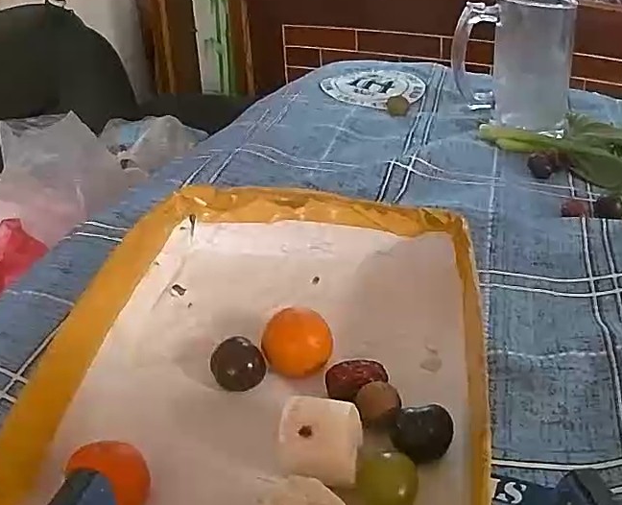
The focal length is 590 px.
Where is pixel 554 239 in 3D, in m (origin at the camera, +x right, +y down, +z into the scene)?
(0.166, -0.011, 0.381)

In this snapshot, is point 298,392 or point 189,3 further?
point 189,3

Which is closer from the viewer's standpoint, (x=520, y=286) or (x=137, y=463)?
(x=137, y=463)

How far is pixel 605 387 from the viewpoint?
0.264 metres

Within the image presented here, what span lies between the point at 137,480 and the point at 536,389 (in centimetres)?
19.2

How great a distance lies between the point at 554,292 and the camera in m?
0.348

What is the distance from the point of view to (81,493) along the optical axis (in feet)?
0.304

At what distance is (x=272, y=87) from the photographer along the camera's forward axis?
1447mm

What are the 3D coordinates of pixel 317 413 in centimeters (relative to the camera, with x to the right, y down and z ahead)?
(0.2, 6.3, 22.6)

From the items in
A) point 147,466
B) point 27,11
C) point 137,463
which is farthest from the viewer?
point 27,11

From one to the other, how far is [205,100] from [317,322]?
122.9 centimetres

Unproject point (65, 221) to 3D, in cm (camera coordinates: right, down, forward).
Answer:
(-31.8, -4.5, 72.0)

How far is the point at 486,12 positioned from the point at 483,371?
404 millimetres

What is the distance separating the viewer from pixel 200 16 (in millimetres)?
1565

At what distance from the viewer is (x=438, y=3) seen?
3.758ft

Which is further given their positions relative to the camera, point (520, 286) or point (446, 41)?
point (446, 41)

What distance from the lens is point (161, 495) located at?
232 mm

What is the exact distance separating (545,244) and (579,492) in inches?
12.23

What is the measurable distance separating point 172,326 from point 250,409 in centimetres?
8.0

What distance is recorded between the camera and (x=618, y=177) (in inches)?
18.29

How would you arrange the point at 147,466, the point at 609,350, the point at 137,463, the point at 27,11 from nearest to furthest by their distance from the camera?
the point at 137,463, the point at 147,466, the point at 609,350, the point at 27,11

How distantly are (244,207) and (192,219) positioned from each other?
0.114 feet

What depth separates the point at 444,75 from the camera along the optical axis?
0.721 metres
